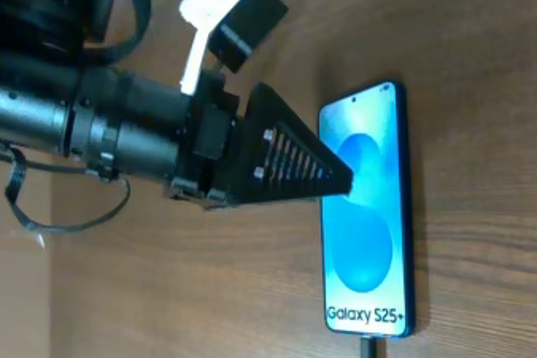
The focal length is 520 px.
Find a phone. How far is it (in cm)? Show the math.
Position in the image: (361, 121)
Edge pixels: (362, 92), (370, 335)
Span in pixels = √((370 − 362)² + (335 − 92)²) = 243 px
Actual span ≈ 15.6 cm
Distance from the camera = focal length × actual span / span in pixels = 520 × 15.6 / 243 = 33.4 cm
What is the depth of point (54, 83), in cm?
25.4
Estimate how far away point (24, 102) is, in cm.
25.1
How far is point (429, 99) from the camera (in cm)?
30.8
